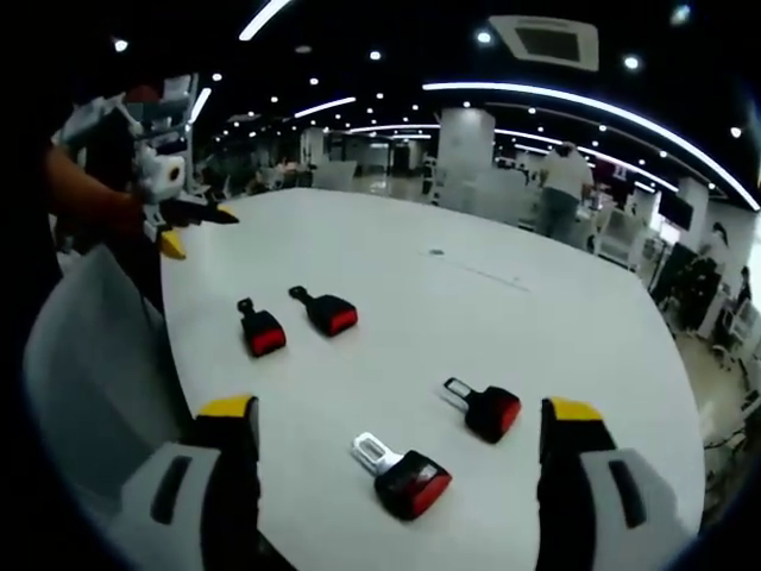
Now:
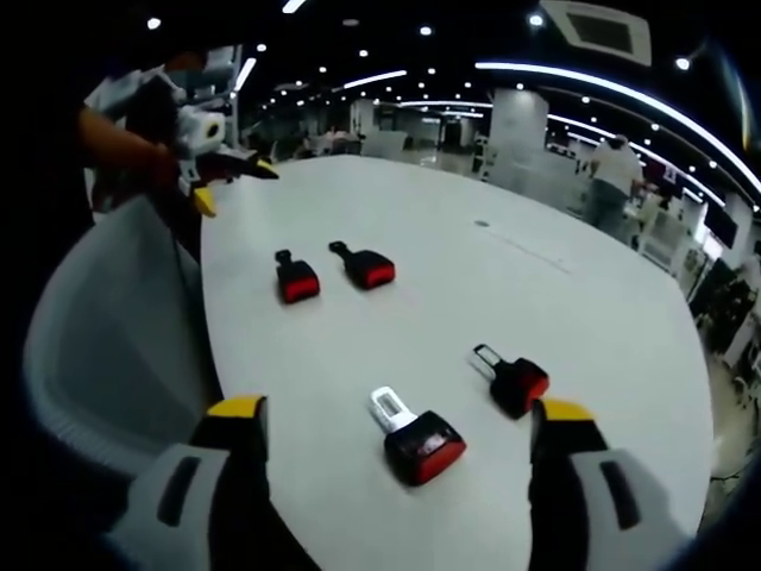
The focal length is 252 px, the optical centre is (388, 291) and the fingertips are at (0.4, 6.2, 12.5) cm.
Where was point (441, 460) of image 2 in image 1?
[431, 494]
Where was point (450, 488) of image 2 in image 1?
[442, 517]
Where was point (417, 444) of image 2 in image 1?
[406, 481]
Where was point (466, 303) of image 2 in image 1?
[430, 338]
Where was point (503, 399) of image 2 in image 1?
[479, 427]
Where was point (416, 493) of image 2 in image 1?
[412, 526]
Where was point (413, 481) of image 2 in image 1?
[407, 515]
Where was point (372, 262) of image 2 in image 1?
[334, 307]
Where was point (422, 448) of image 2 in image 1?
[412, 485]
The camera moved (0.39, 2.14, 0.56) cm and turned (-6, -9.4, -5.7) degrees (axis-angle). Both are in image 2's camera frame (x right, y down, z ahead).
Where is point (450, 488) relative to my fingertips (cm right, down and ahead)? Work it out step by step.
Match in image 1: (442, 517)
Lens distortion: too large to triangulate
Depth by eye ≈ 14.2 cm
Right of the camera ≈ 4.6 cm
Down from the camera ≈ 14.8 cm
From the fingertips = (right, down, depth) - fingertips = (4.6, 14.8, 14.2) - (0.4, 6.2, 12.5) = (4.2, 8.6, 1.7) cm
Between the fingers? no
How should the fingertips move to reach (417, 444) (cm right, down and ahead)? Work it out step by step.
Match in image 1: (406, 481)
Lens distortion: too large to triangulate
Depth by eye ≈ 15.0 cm
Right of the camera ≈ 2.0 cm
Down from the camera ≈ 10.6 cm
From the fingertips = (right, down, depth) - fingertips = (2.0, 10.6, 15.0) - (0.4, 6.2, 12.5) = (1.6, 4.4, 2.5) cm
Between the fingers? no
